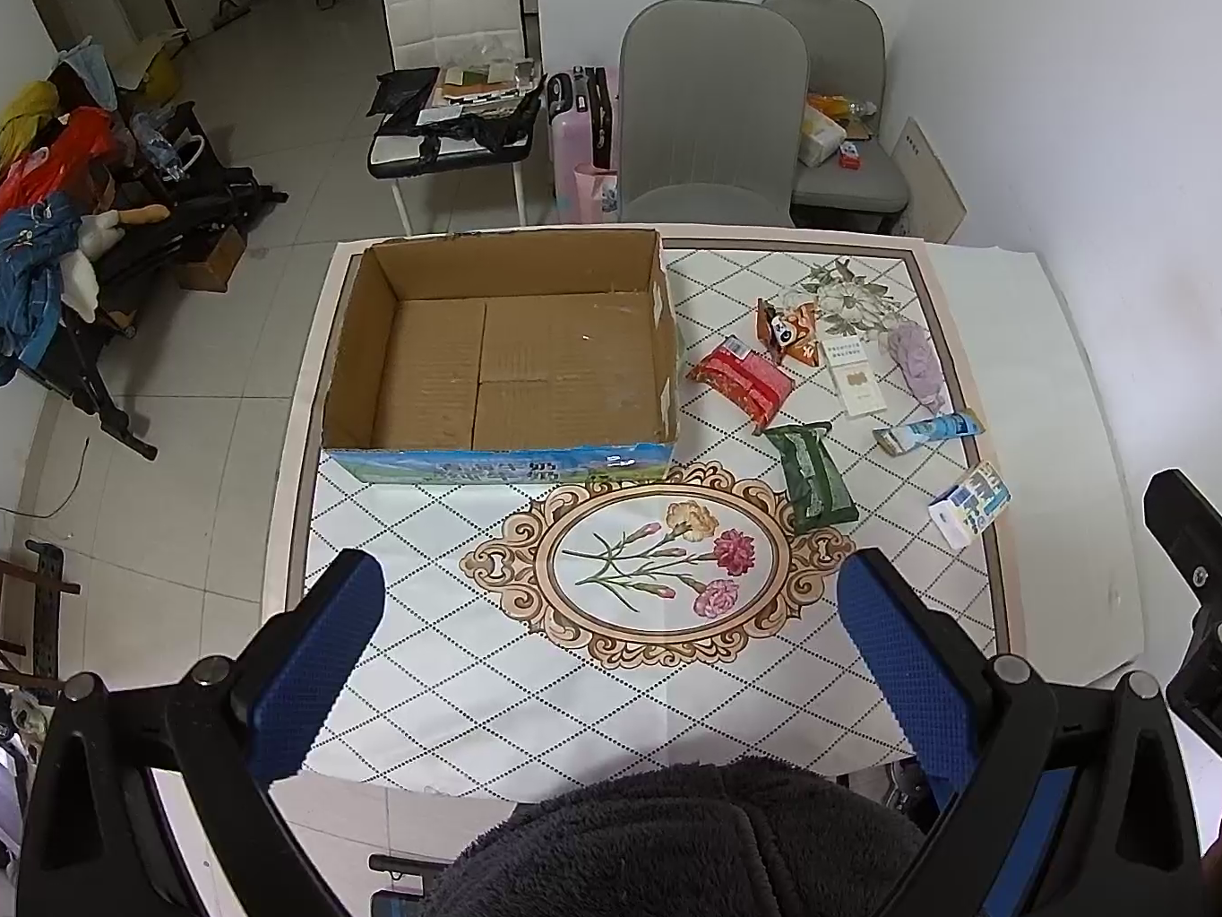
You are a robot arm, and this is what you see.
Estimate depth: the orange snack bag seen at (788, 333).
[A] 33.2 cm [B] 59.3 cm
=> B
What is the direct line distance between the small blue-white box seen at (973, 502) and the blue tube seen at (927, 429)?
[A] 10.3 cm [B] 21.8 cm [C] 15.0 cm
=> A
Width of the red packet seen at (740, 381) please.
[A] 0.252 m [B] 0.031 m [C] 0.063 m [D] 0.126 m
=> C
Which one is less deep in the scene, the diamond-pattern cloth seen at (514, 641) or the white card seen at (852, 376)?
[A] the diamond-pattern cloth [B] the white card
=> A
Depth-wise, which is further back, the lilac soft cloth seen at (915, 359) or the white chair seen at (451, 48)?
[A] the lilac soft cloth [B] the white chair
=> B
